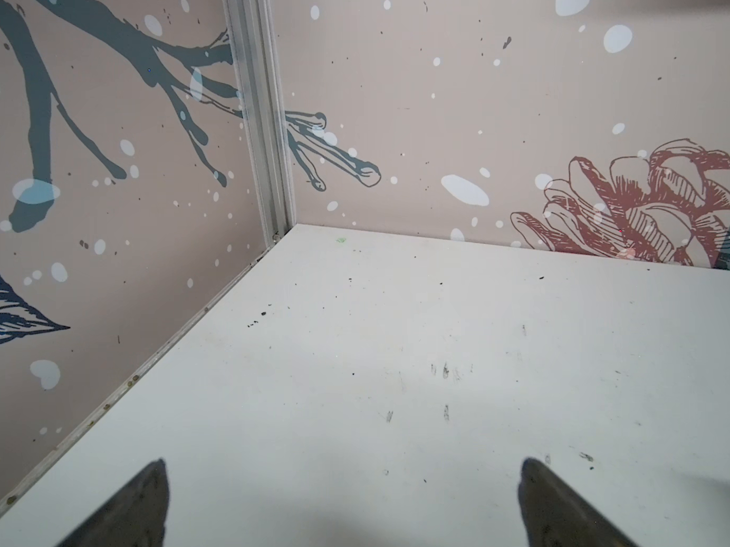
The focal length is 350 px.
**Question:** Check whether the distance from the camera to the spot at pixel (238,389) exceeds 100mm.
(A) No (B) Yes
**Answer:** (B) Yes

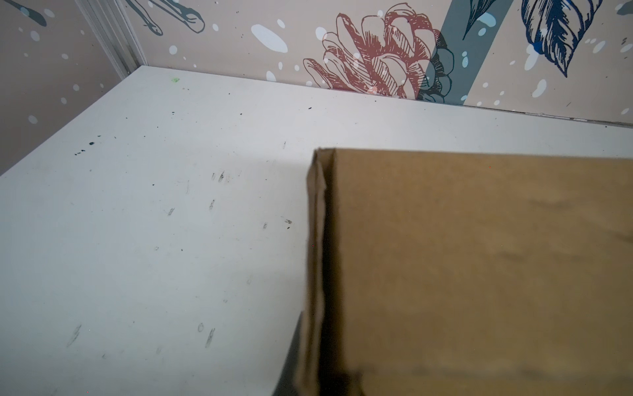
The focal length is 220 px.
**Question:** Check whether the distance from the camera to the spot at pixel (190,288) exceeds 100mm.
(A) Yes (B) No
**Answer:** (A) Yes

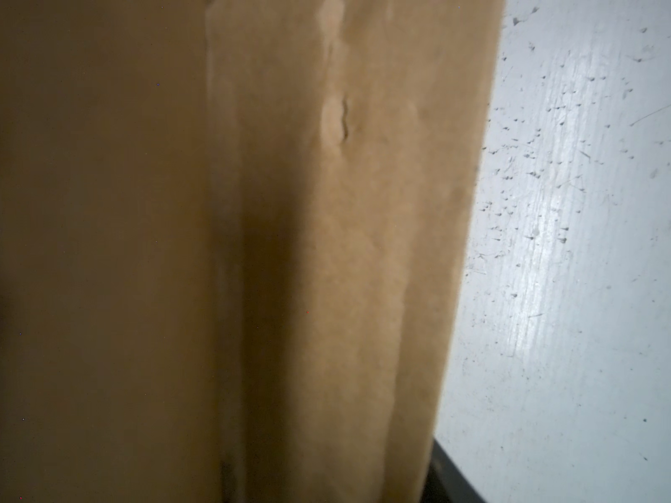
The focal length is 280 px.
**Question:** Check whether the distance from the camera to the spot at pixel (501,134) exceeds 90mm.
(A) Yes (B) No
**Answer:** (A) Yes

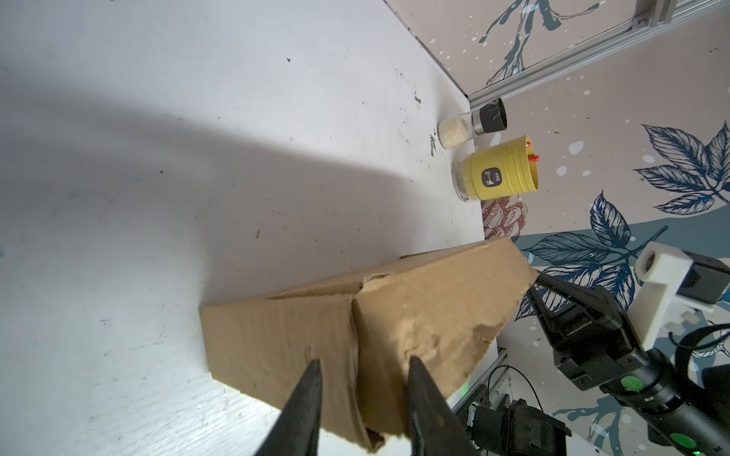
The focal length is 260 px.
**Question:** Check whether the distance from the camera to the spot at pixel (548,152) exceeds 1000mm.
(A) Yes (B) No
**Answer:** (B) No

